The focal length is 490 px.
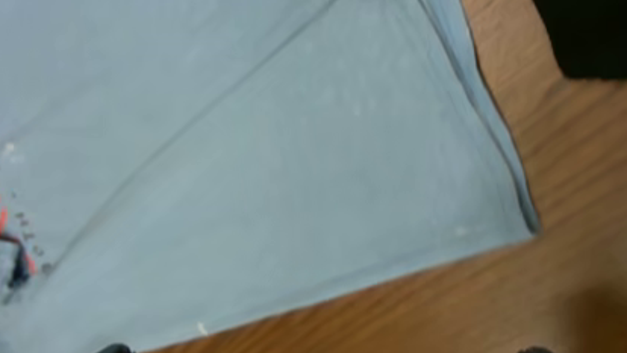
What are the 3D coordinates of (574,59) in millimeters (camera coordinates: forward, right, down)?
(231, 124, -55)

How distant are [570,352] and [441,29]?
19.9 cm

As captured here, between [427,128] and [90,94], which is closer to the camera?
[427,128]

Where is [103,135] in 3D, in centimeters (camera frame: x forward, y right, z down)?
(39.8, -16.8, -3.3)

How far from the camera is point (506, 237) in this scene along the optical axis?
27.9cm

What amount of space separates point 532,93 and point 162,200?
0.901ft

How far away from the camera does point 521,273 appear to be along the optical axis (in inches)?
11.04

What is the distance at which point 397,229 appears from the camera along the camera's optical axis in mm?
307

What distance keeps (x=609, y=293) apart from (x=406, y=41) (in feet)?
0.583

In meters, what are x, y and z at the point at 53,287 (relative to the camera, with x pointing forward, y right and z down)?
(0.480, -0.253, 0.108)

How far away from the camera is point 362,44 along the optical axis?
0.945 feet

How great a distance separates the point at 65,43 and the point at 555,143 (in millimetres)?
359

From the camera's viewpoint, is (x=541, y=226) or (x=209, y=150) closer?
(x=541, y=226)

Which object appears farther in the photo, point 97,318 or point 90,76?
point 97,318

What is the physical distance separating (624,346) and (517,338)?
5.6cm

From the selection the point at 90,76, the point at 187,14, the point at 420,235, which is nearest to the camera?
the point at 420,235

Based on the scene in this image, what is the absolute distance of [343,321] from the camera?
34.3 cm

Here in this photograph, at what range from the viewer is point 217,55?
0.333 metres

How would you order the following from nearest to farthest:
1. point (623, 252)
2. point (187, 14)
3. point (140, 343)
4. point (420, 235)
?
point (623, 252)
point (420, 235)
point (187, 14)
point (140, 343)

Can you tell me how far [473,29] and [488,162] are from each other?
2.85 inches

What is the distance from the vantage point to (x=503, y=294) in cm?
28.8

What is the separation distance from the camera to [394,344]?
1.082ft

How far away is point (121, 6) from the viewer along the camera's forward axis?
35.8 cm
